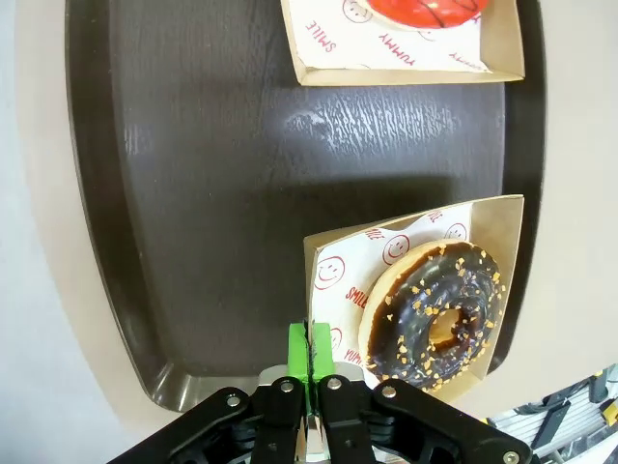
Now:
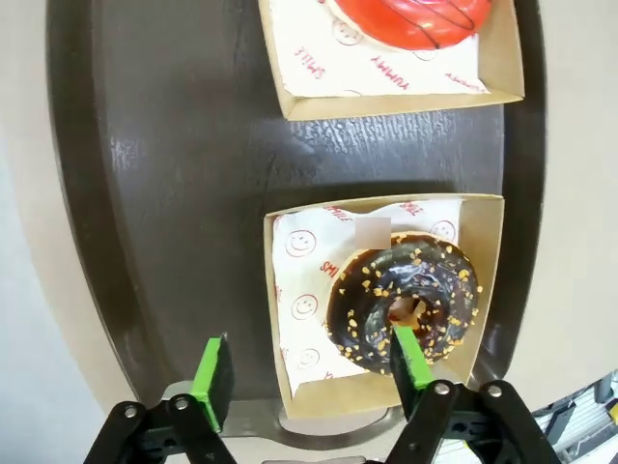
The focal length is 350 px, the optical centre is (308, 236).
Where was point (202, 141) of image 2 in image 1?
[213, 108]
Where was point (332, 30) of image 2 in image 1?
[343, 8]
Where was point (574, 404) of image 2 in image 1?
[568, 403]
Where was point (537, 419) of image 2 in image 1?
[531, 416]
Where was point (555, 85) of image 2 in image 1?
[554, 72]
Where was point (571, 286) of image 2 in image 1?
[569, 272]
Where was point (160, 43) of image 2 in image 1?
[177, 15]
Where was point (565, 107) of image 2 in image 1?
[563, 94]
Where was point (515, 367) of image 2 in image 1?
[513, 353]
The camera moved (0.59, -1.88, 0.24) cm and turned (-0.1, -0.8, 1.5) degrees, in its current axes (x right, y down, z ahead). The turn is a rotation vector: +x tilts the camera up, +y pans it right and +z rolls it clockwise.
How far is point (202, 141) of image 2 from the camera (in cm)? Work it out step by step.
Match in image 1: (213, 108)
Lens distortion: too large to triangulate
Depth: about 18.4 cm
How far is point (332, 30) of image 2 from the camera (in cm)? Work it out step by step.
Match in image 1: (343, 8)
Lens distortion: too large to triangulate
Depth: about 16.3 cm
